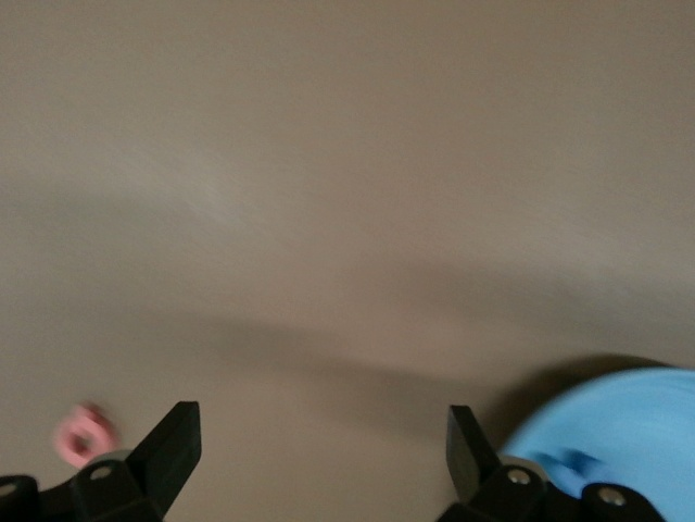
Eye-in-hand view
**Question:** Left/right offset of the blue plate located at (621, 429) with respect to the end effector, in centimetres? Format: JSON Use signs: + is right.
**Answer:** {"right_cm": 17.3}

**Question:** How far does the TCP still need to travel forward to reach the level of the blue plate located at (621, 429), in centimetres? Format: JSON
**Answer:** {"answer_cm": 8.4}

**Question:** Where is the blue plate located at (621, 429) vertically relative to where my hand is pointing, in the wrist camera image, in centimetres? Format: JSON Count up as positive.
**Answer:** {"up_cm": -4.4}

